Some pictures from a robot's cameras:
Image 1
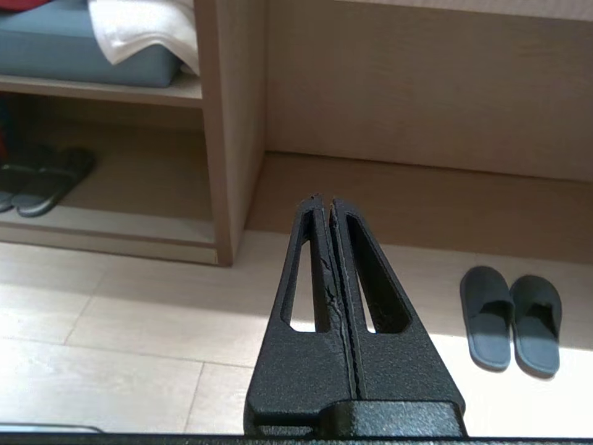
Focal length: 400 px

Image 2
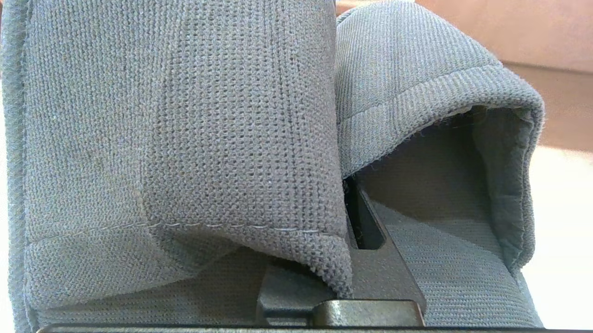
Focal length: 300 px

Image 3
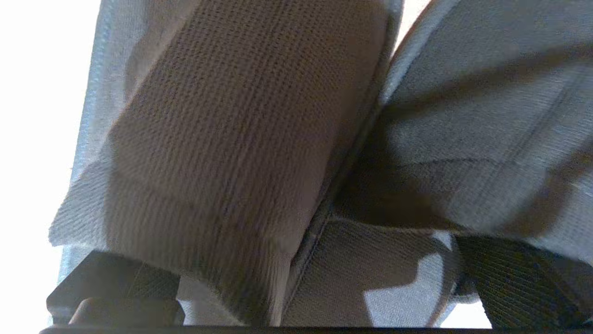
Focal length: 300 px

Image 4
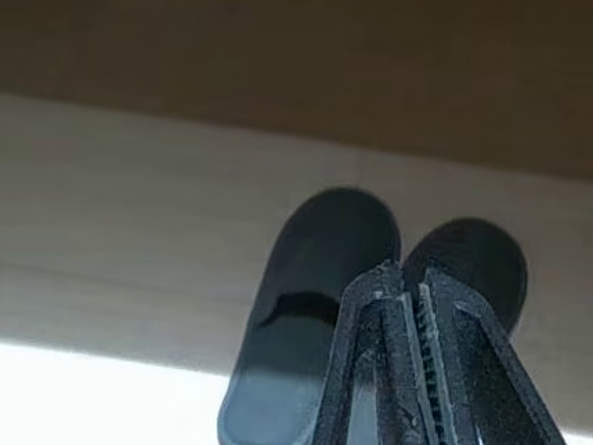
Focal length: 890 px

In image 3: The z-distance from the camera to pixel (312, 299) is 12 cm.
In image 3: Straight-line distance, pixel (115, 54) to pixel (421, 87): 11 cm.
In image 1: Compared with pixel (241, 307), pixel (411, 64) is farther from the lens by 24 cm.
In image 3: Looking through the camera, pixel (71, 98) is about 11 cm away.
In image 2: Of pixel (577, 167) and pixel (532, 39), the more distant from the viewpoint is pixel (532, 39).
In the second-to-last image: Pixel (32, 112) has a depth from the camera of 11 cm.
